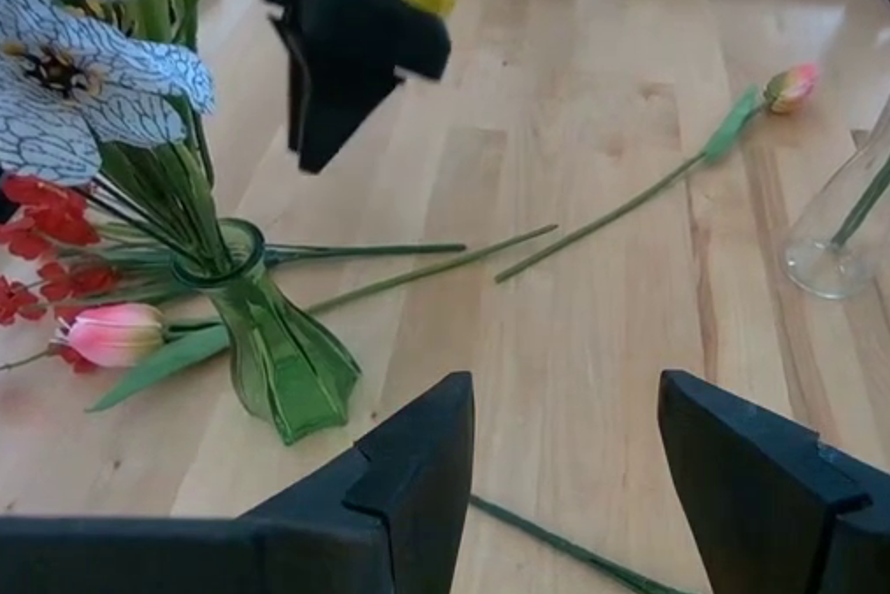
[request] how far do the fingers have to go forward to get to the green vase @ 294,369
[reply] 16.2 centimetres
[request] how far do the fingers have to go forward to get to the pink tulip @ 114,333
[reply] 19.2 centimetres
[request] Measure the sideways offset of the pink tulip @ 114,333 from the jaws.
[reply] left: 23.1 centimetres
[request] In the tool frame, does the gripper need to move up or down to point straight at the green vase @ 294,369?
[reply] down
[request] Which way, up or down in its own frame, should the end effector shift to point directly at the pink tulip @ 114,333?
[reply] down
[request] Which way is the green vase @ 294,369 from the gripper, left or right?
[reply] left
